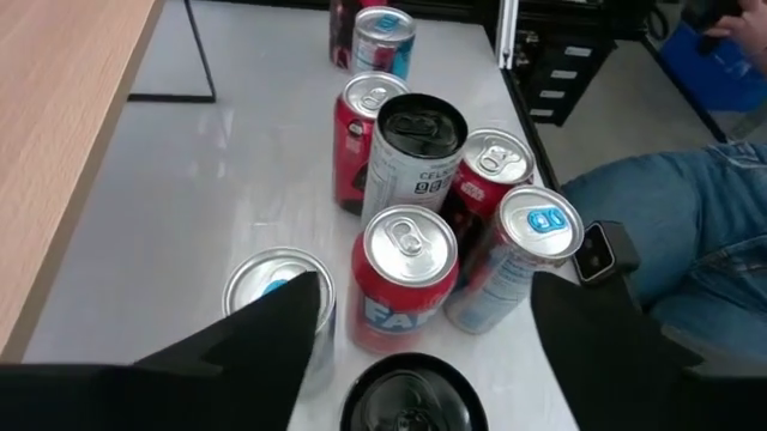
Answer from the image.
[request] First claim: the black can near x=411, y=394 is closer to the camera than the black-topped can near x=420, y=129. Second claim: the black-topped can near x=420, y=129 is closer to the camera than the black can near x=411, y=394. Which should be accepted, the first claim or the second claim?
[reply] The first claim
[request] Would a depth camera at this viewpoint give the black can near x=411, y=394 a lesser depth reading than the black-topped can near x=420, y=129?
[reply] Yes
